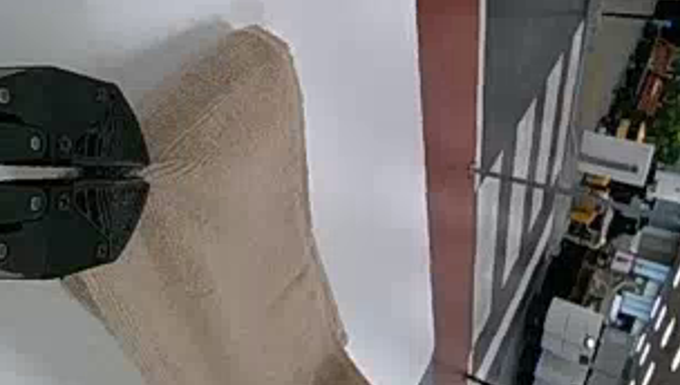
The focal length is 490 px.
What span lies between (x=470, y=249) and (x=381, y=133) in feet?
12.357

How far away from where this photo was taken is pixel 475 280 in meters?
4.474

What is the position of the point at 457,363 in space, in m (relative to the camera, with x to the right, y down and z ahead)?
(1.123, 1.647, 4.800)

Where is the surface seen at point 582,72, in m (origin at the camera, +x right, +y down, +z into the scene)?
(3.033, -1.506, 6.172)

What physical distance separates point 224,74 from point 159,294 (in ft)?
0.421

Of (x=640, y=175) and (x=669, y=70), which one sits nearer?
(x=640, y=175)

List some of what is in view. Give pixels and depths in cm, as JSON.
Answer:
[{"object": "towel", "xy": [227, 198], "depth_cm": 28.2}]

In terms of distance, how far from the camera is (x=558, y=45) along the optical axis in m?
4.830

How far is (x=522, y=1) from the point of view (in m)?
3.519

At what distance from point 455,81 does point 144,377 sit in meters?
2.798

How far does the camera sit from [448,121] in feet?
9.638

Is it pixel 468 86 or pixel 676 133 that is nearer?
pixel 468 86

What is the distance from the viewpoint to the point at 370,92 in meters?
0.447

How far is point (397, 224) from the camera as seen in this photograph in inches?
22.87

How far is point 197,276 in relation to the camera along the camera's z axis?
28.3 cm

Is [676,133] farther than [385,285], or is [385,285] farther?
[676,133]

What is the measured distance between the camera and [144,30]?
23.8 centimetres

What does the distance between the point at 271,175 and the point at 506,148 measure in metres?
4.101
